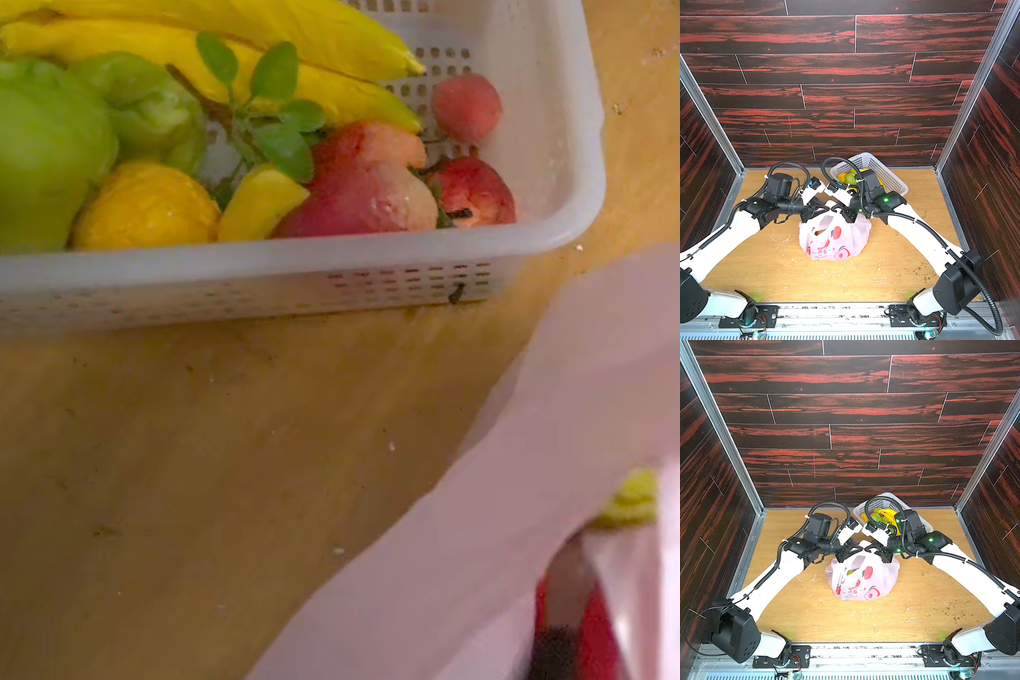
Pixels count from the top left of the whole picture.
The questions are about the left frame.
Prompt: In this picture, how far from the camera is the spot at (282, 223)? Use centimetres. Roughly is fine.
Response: approximately 34 centimetres

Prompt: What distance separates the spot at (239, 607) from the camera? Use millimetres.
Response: approximately 359 millimetres

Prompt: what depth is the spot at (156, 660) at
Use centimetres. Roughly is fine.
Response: approximately 36 centimetres

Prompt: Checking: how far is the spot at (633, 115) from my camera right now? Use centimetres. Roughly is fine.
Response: approximately 45 centimetres

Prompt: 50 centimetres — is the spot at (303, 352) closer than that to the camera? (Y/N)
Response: Y

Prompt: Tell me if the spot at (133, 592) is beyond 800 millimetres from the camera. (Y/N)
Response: N

